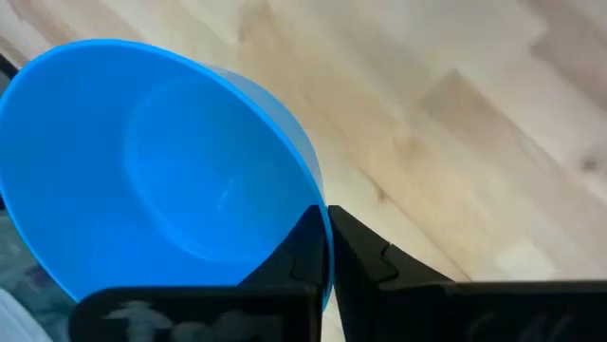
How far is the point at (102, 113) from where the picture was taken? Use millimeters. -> 126 millimeters, roughly.
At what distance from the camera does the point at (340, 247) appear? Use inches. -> Close to 3.3 inches.
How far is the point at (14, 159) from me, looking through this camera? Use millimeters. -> 112 millimeters or so.
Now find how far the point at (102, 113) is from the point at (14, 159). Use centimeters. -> Looks like 3.3 centimeters.
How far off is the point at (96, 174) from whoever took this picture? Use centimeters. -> It's about 13.7 centimeters away.
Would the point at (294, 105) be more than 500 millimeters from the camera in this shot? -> No
